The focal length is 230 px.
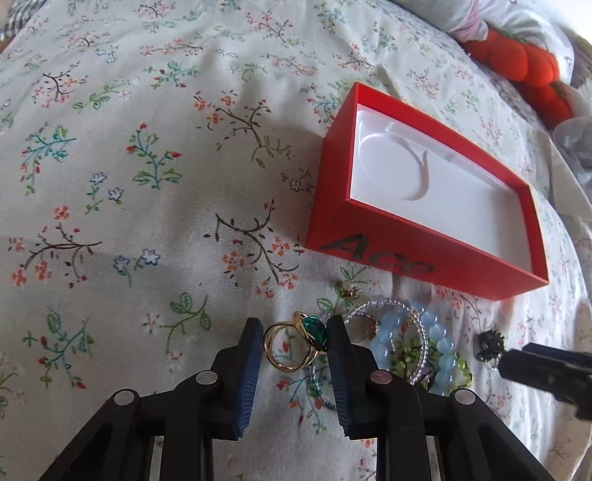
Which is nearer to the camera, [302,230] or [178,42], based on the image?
[302,230]

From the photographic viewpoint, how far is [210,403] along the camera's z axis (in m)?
0.066

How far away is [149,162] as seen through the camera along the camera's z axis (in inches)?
5.47

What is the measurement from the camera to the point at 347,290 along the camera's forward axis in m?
0.154

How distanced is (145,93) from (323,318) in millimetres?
193

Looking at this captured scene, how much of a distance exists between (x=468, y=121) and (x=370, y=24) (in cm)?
20.2

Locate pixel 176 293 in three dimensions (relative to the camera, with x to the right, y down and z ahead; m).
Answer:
(-0.058, 0.025, 0.121)

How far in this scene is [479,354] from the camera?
0.159 metres

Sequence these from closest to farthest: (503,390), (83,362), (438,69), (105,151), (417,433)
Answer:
(417,433)
(83,362)
(105,151)
(503,390)
(438,69)

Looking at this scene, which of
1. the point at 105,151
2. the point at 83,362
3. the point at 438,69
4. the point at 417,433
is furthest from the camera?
the point at 438,69

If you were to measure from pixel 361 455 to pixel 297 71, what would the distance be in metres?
0.303

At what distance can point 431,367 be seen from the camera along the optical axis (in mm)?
147

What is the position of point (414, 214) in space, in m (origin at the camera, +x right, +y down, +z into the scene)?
(0.069, -0.015, 0.148)

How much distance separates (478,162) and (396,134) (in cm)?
7.6

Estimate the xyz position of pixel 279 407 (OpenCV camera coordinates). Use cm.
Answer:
(-0.8, 8.3, 11.7)

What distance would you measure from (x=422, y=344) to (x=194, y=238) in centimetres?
14.8

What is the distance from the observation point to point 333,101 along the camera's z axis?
0.686ft

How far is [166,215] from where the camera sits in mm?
132

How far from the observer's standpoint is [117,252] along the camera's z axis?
11.5 centimetres

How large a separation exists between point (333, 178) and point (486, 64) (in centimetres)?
78.1

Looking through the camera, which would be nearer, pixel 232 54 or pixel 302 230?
pixel 302 230

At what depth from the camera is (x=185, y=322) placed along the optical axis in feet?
0.388
